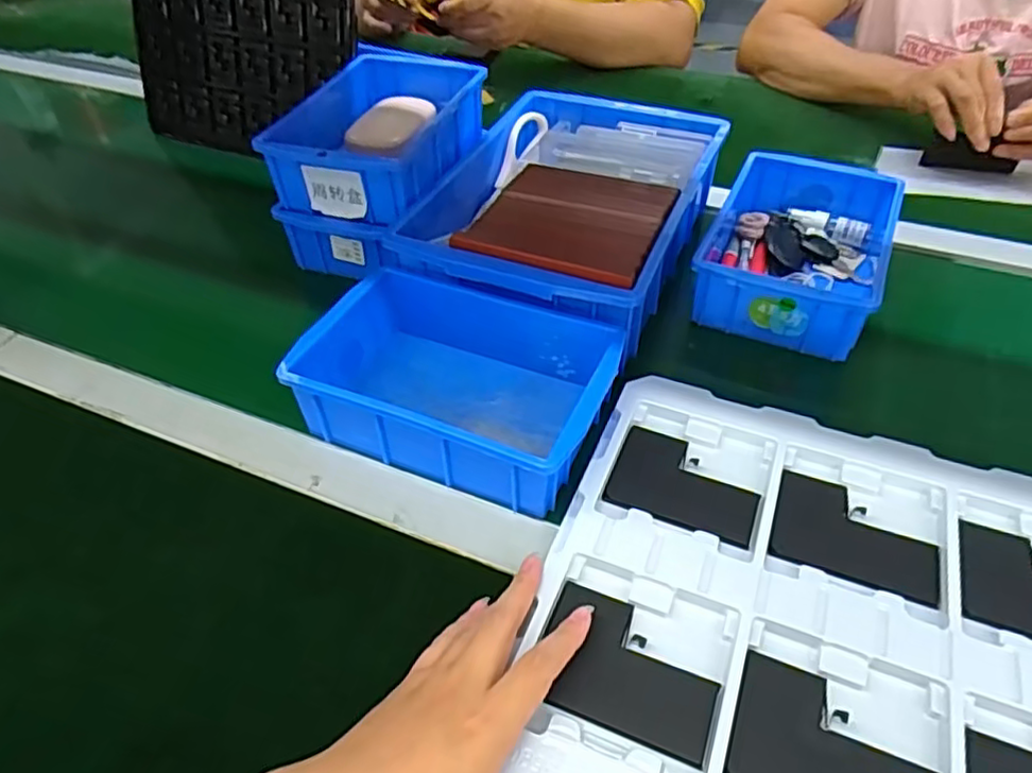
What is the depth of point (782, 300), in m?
0.556
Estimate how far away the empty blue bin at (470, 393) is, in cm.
47.9
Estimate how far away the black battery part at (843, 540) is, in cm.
40.6
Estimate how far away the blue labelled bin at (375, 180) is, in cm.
63.4
